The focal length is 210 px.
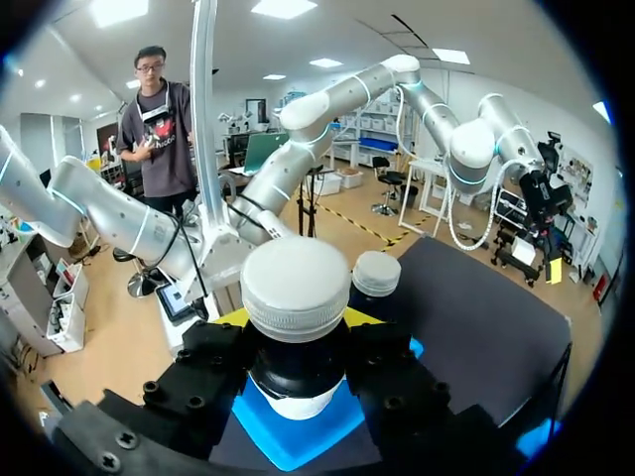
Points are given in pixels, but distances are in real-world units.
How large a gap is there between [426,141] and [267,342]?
439.3 centimetres

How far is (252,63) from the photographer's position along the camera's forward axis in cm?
371.9

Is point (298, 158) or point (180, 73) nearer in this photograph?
point (298, 158)

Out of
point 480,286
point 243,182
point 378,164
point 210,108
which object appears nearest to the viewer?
point 210,108

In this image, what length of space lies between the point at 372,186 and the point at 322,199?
1040 mm

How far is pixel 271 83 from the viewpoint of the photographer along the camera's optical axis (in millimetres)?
5121

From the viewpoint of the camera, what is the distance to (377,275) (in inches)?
6.15

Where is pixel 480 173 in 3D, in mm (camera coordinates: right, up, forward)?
(352, 119, 301)

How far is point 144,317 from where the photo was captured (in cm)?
104.9

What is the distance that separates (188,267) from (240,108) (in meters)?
6.099

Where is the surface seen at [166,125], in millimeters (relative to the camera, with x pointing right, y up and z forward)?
(-729, 558, 811)

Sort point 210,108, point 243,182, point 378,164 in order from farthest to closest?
point 378,164 > point 243,182 > point 210,108

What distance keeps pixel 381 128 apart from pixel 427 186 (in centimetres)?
203.5

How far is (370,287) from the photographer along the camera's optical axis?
15.7 cm

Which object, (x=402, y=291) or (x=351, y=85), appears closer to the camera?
(x=402, y=291)

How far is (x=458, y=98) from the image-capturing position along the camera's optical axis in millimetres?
2597

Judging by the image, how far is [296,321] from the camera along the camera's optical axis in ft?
0.242

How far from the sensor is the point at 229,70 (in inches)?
152.43

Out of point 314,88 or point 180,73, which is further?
point 314,88

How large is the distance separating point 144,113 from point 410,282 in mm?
1328

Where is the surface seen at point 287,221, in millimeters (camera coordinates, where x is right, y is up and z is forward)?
(-195, 109, 2186)

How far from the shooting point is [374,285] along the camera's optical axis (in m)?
0.155

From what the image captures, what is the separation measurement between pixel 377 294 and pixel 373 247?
1793 mm
